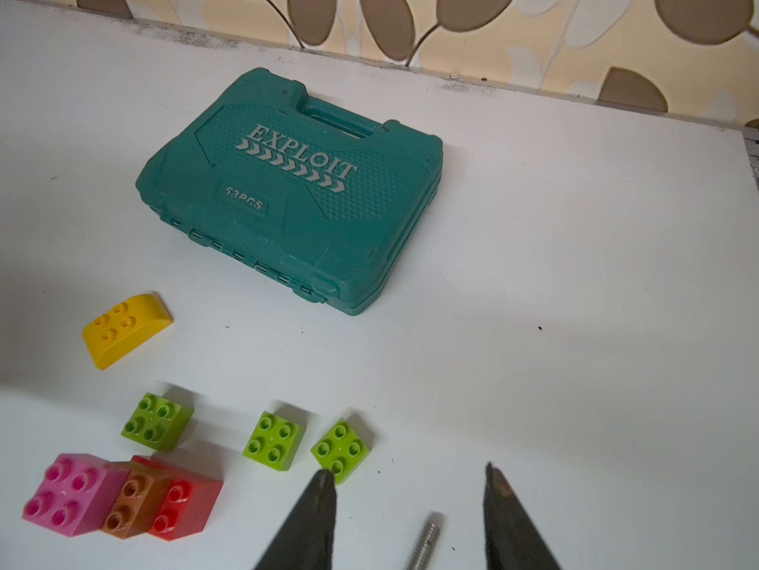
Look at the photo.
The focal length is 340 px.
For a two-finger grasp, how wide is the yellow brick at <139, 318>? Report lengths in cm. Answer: Close to 3.9 cm.
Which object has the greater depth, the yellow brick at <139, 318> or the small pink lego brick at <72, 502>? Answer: The yellow brick.
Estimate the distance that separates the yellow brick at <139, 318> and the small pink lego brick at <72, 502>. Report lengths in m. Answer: My estimate is 0.146 m.
